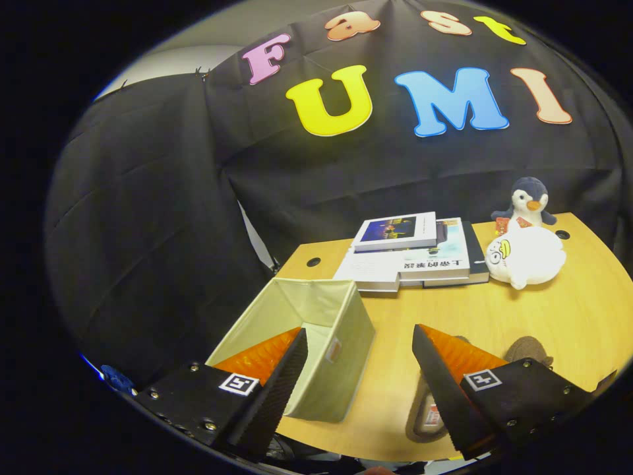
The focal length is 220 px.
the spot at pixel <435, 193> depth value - 28 inches.
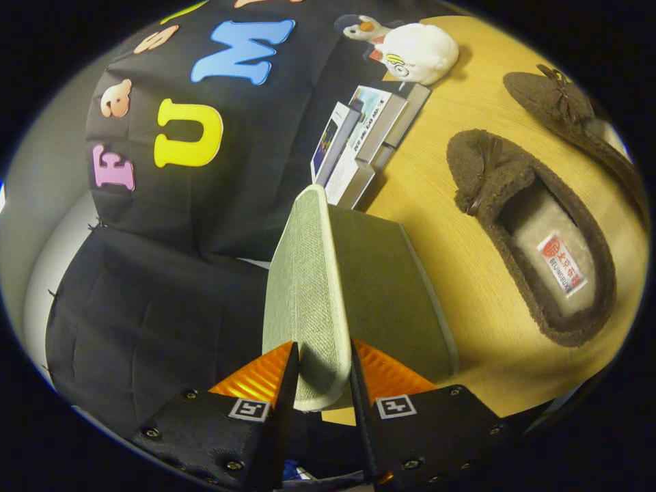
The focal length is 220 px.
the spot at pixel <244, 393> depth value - 3 inches.
